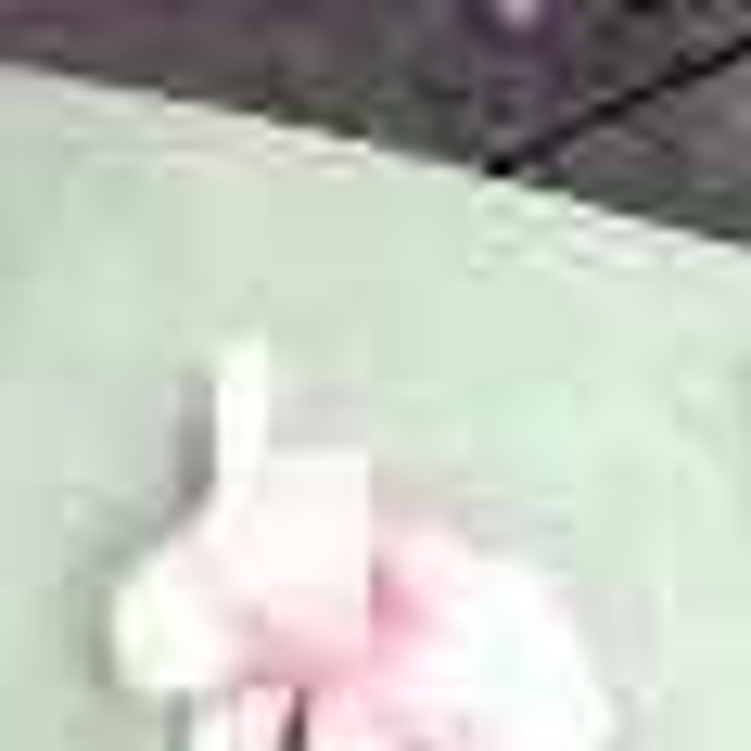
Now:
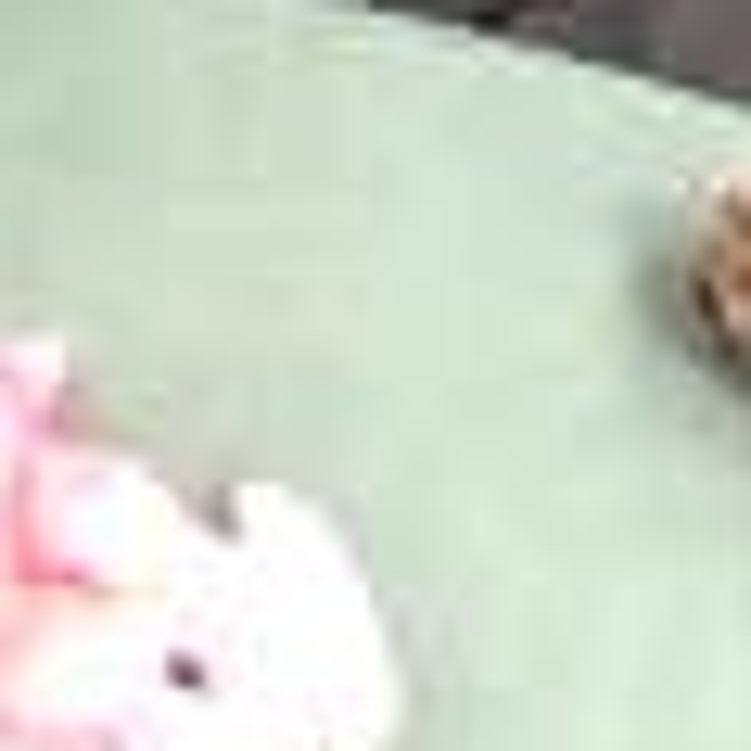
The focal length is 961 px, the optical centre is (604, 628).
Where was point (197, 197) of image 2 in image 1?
[454, 339]
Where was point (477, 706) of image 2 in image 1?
[647, 727]
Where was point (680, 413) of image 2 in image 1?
out of view
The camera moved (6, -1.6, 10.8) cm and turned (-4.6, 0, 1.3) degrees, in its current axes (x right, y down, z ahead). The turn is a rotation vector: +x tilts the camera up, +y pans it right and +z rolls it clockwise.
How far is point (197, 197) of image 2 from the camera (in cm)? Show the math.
Same point in image 1: (454, 339)
Lens distortion: too large to triangulate
Depth ≈ 26.6 cm
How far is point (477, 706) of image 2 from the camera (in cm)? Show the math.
Same point in image 1: (647, 727)
Lens distortion: small
Without the rotation = (647, 727) rotated by (4.6, 0, -1.3) degrees = (648, 649)
Shift in x = 648 − 477 = 171 px
Pixels from centre = 648 − 604 = 44 px
Depth = (focal length × move right − pixels from centre × move ahead) ÷ shift = (961 × 6 − 44 × 10.8) ÷ 171 = (5766 − 475.2) ÷ 171 = 5290.8 ÷ 171 = 30.9 cm
